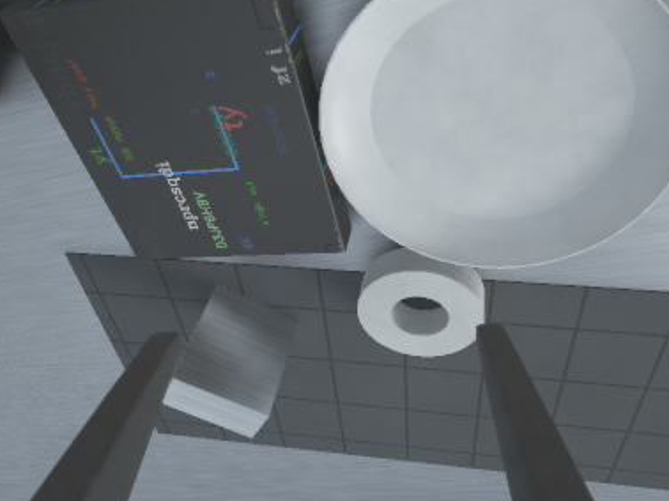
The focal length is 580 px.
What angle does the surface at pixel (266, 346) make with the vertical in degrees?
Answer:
0
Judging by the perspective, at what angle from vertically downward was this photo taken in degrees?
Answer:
45
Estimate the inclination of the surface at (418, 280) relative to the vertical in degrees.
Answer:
88
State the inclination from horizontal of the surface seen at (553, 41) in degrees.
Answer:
0
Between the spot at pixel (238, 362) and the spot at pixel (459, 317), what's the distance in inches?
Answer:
5
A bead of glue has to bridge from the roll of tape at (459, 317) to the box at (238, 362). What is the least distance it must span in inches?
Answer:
2
